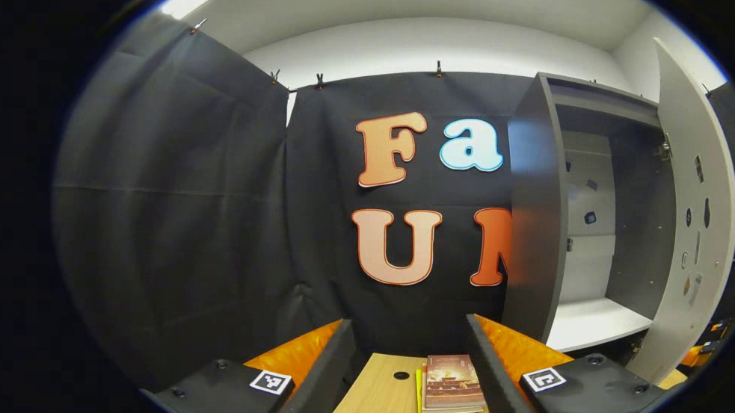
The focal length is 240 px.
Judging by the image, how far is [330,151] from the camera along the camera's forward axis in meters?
1.008

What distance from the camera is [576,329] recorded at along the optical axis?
31.9cm

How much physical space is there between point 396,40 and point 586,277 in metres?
1.573

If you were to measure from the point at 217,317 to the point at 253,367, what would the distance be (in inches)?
26.65

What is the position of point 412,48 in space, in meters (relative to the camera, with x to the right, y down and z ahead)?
(0.191, -0.948, 0.988)

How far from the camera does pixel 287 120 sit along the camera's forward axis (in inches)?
40.46

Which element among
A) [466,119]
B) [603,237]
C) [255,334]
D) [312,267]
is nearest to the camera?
[603,237]

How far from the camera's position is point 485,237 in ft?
2.418

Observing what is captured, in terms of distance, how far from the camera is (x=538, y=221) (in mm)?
401

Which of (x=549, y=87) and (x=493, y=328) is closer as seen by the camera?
(x=493, y=328)

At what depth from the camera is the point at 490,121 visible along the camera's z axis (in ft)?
2.524

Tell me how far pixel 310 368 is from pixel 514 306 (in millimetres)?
646

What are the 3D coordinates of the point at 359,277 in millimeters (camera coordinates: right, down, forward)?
(-39, 318, 910)

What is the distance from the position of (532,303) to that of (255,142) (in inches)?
40.99

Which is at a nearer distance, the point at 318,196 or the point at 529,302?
the point at 529,302

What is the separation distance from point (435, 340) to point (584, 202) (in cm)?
78.4

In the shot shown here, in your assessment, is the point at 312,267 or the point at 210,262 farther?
the point at 312,267

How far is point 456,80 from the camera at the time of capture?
32.91 inches

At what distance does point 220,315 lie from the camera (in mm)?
552

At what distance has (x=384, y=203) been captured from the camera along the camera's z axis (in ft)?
2.918

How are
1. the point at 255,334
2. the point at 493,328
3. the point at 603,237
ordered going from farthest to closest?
the point at 255,334
the point at 603,237
the point at 493,328

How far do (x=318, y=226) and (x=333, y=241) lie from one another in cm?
9.4

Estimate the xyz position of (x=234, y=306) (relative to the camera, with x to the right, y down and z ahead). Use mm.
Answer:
(-440, 349, 616)
